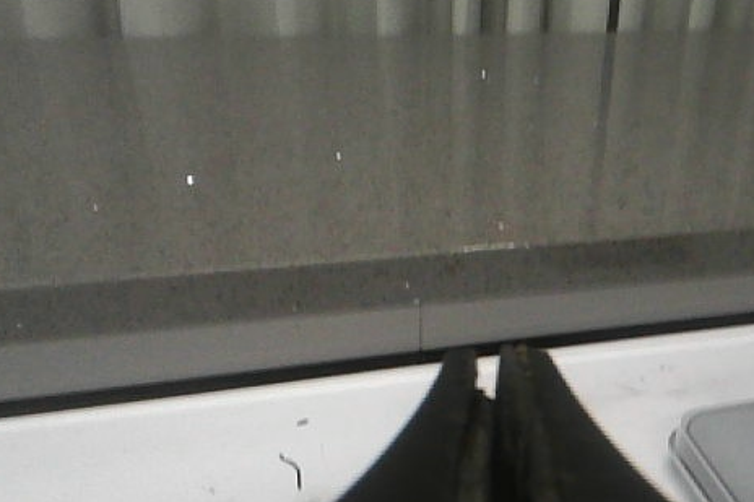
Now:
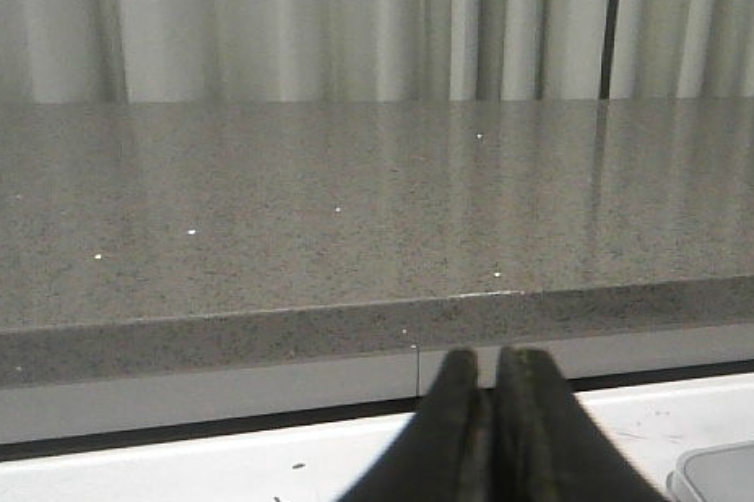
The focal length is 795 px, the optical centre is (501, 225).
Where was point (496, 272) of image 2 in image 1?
[499, 223]
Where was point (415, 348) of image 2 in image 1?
[417, 302]
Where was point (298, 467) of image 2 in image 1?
[302, 423]
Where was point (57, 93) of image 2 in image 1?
[49, 28]
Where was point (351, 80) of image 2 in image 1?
[351, 13]
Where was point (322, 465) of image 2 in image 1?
[326, 421]
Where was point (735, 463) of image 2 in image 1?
[738, 421]
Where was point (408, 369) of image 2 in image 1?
[411, 323]
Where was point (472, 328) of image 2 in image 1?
[475, 282]
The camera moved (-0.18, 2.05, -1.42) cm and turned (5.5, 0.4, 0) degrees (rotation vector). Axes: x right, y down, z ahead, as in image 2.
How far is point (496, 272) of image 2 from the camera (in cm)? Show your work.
Same point in image 1: (499, 223)
Lens distortion: small
Corrected for the turn = (499, 223) rotated by (-5.5, -0.4, 0) degrees = (493, 300)
Disparity in y = 300 - 272 = 28 px
Pixels from centre = 300 - 225 = 75 px
Depth = (focal length × move down - pixels from centre × move ahead) / disparity = (795 × 2.05 - 75 × (-1.42)) / 28 = (1629.75 - (-106.5)) / 28 = 1736.25 / 28 = 62.0 cm
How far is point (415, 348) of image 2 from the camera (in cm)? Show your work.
Same point in image 1: (417, 302)
Lens distortion: small
Corrected for the turn = (417, 302) rotated by (-5.5, -0.4, 0) degrees = (410, 380)
Disparity in y = 380 - 348 = 32 px
Pixels from centre = 380 - 225 = 155 px
Depth = (focal length × move down - pixels from centre × move ahead) / disparity = (795 × 2.05 - 155 × (-1.42)) / 32 = (1629.75 - (-220.1)) / 32 = 1849.85 / 32 = 57.8 cm
